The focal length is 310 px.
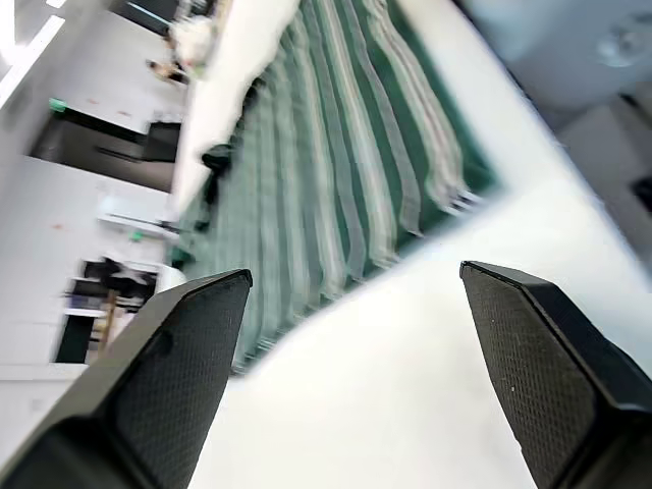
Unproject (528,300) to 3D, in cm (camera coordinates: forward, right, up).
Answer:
(6.6, 4.1, -0.8)

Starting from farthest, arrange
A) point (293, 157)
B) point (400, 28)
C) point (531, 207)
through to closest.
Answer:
point (293, 157)
point (400, 28)
point (531, 207)

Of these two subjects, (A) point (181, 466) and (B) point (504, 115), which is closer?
(A) point (181, 466)

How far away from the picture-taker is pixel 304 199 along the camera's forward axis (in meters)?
0.25

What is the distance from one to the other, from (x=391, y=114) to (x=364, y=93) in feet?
0.13

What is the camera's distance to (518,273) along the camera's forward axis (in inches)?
3.04

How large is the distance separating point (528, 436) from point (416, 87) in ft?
0.55

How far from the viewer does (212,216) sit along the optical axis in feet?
1.50

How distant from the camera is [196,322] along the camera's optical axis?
0.07 m

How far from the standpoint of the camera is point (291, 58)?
0.34m

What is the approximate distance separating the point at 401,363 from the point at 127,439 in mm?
120

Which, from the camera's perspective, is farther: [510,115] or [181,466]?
[510,115]

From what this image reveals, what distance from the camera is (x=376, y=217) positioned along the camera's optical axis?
0.568ft

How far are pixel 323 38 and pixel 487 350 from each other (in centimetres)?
30.3

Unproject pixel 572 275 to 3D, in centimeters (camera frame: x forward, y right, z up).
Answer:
(10.3, 7.9, -0.5)

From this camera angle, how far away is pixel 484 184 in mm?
129

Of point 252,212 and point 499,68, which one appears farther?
point 252,212

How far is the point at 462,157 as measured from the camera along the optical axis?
138 millimetres

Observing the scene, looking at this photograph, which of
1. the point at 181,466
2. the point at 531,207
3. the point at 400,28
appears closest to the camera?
the point at 181,466

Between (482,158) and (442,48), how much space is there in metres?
0.07

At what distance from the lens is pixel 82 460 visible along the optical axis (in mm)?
45

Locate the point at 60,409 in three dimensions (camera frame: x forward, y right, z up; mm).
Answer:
(48, -44, -23)

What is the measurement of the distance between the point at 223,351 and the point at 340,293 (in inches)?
4.49
